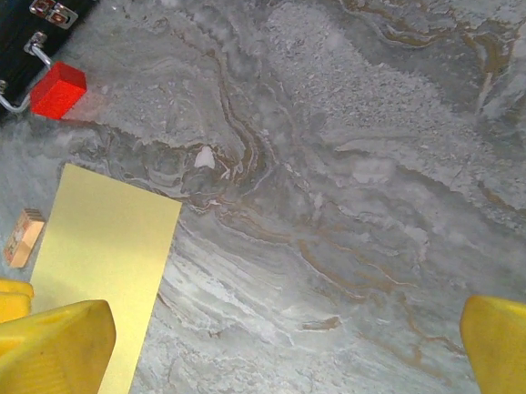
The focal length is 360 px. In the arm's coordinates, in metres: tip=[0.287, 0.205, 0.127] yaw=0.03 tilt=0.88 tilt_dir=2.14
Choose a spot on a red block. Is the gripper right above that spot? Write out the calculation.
Red block: pixel (57, 92)
Spot straight below the gripper: (401, 297)
Offset right in the picture ≈ -0.333 m
Offset up in the picture ≈ 0.211 m
Picture right, in the arm's axes = (cos(yaw), sin(yaw)) = (cos(0.03), sin(0.03)) = (1.000, 0.030)
Picture up, in the arm's axes = (-sin(yaw), cos(yaw)) = (-0.030, 1.000)
Move = offset right * picture right + offset up * picture up = -0.333 * (1.000, 0.030) + 0.211 * (-0.030, 1.000) = (-0.339, 0.201) m
Goal = tip + move = (0.287, 0.205) + (-0.339, 0.201) = (-0.052, 0.406) m
Distance to move = sqrt((-0.339)^2 + 0.201^2) = 0.394 m
Lined up (within 0.02 m)? 0.394 >= 0.02, so no
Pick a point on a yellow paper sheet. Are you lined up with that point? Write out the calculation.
Yellow paper sheet: pixel (110, 228)
Spot straight below the gripper: (401, 297)
Offset right in the picture ≈ -0.254 m
Offset up in the picture ≈ 0.060 m
Picture right, in the arm's axes = (cos(yaw), sin(yaw)) = (cos(0.03), sin(0.03)) = (1.000, 0.030)
Picture up, in the arm's axes = (-sin(yaw), cos(yaw)) = (-0.030, 1.000)
Move = offset right * picture right + offset up * picture up = -0.254 * (1.000, 0.030) + 0.060 * (-0.030, 1.000) = (-0.256, 0.052) m
Goal = tip + move = (0.287, 0.205) + (-0.256, 0.052) = (0.031, 0.257) m
Distance to move = sqrt((-0.256)^2 + 0.052^2) = 0.261 m
Lined up (within 0.02 m)? 0.261 >= 0.02, so no
